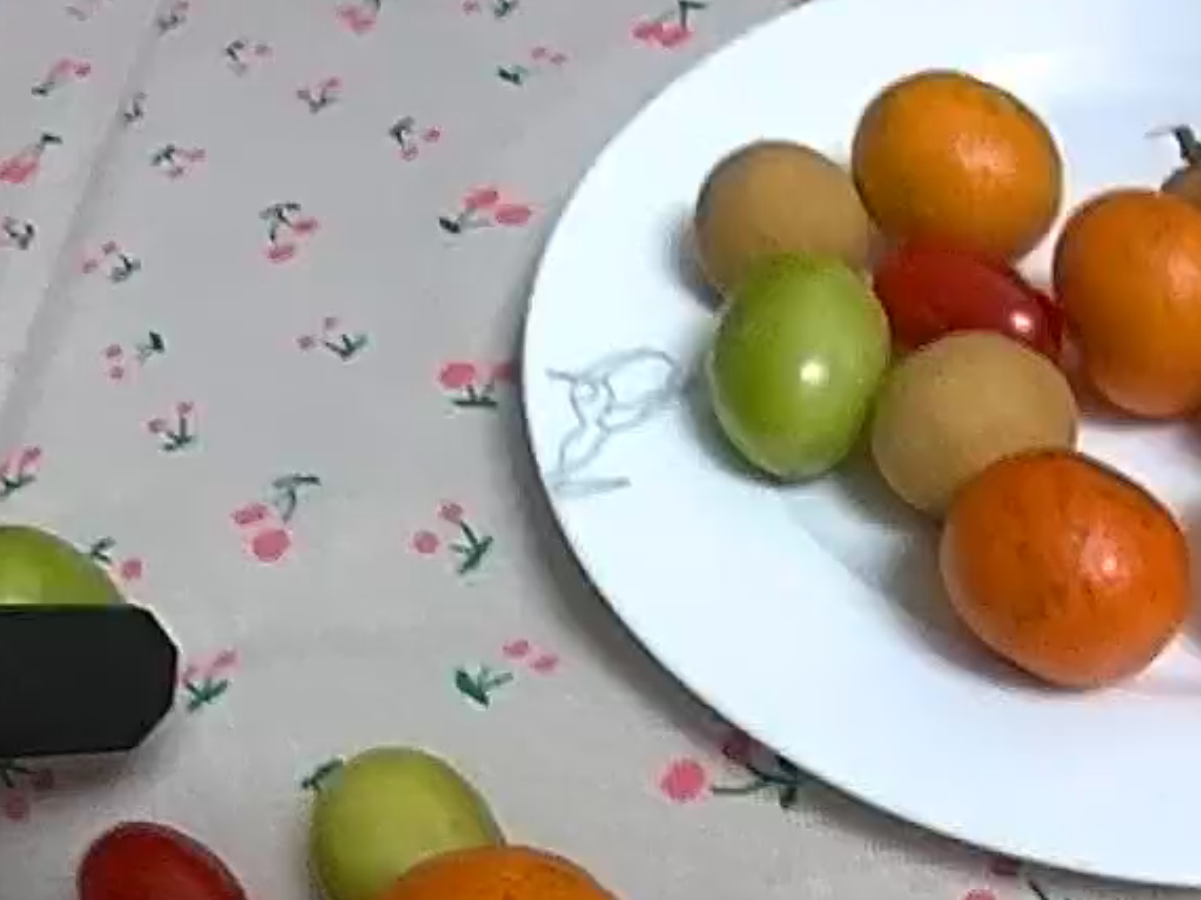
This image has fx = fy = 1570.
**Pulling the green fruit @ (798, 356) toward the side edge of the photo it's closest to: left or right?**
Right.

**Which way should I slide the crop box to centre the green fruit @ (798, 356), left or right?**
Right.

